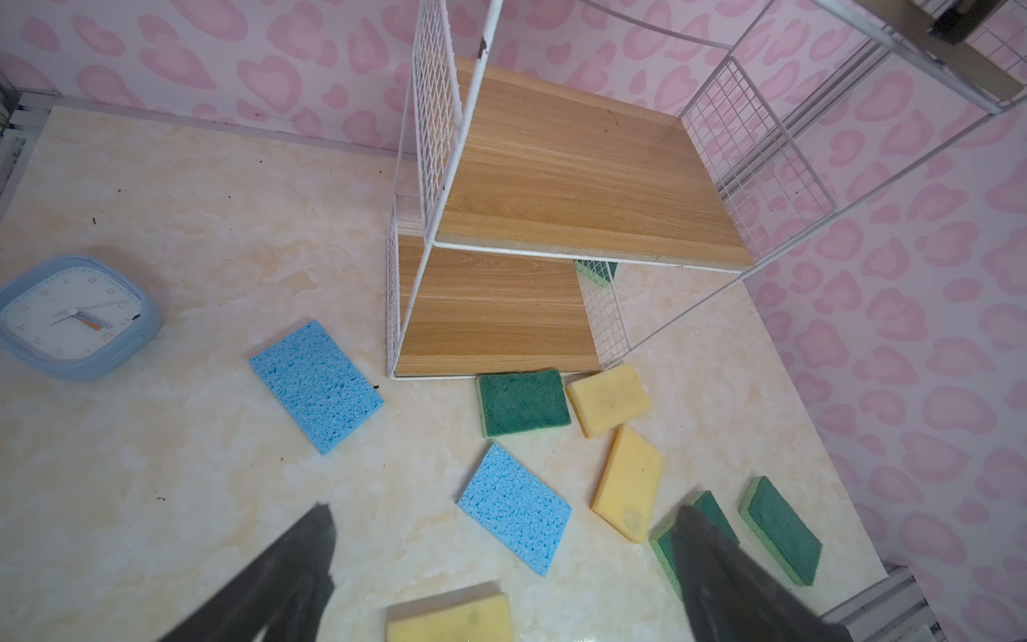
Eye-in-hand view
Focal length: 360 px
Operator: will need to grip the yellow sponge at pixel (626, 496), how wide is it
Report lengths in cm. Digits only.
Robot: 8
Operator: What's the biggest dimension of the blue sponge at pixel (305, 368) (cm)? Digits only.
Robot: 12
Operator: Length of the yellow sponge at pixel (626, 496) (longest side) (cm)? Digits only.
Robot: 11
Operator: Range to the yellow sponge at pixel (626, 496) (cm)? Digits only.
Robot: 44
